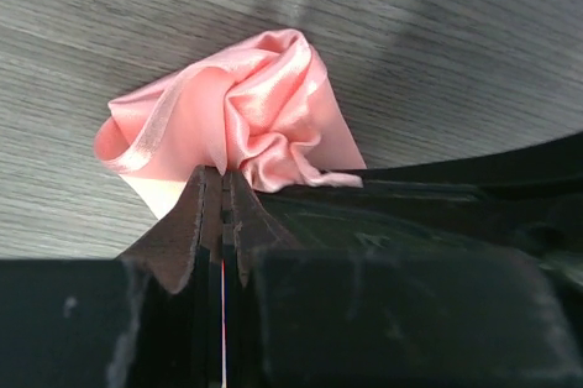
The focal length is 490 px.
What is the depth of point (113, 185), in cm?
17.0
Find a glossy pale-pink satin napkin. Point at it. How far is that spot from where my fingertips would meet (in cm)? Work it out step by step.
Where the fingertips would meet: pixel (220, 182), depth ≈ 14.9 cm
Glossy pale-pink satin napkin: pixel (252, 108), depth ≈ 14.6 cm
Forward = object depth - fingertip depth = 14.6 - 14.9 = -0.3 cm
Right of the fingertips ≈ 1.0 cm
Down from the fingertips ≈ -2.3 cm
Total distance = √(forward² + right² + down²) = √((-0.3)² + 1.0² + (-2.3)²) = 2.5 cm
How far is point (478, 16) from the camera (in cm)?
16.3
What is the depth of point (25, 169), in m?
0.162
